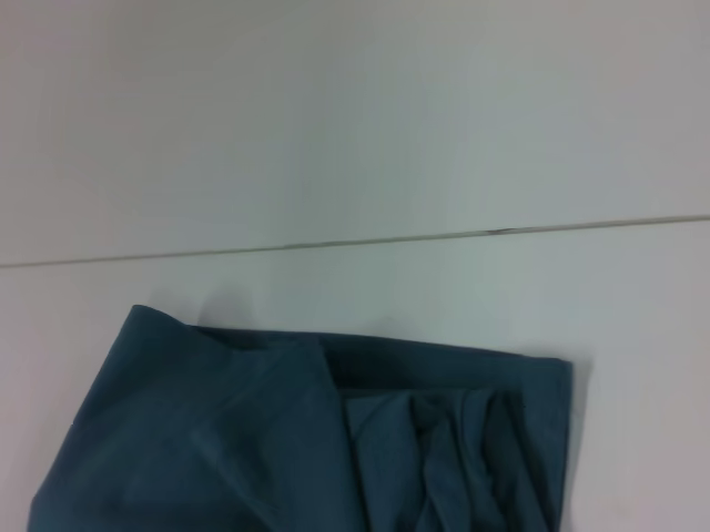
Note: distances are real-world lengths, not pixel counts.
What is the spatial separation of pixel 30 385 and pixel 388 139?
31.5cm

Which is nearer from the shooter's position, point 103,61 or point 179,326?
point 179,326

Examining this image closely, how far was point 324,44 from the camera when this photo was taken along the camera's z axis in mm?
539

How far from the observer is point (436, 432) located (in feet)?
0.98

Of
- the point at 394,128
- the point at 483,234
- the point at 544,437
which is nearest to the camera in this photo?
the point at 544,437

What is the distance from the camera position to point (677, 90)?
15.11 inches

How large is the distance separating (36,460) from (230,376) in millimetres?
191

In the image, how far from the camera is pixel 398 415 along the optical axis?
30.3 centimetres

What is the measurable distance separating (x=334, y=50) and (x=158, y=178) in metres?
0.18

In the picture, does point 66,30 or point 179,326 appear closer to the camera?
point 179,326

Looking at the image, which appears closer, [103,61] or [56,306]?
[56,306]

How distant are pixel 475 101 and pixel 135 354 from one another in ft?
0.87

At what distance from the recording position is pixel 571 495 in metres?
0.31

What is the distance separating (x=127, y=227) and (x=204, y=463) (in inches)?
10.90

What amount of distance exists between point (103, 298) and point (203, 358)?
0.16 m

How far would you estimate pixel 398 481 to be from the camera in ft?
0.96

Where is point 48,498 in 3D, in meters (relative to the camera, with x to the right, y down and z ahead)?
(-0.151, 0.111, 0.327)

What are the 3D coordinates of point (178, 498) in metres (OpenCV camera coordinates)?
(-0.084, 0.106, 0.312)

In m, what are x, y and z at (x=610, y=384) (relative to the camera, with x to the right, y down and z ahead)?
(0.119, 0.055, 0.323)

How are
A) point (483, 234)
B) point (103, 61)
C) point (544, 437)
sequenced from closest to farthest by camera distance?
point (544, 437), point (483, 234), point (103, 61)

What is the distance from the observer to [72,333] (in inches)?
19.82

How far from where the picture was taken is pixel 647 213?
1.168 feet

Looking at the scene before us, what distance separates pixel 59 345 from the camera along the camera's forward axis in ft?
1.65
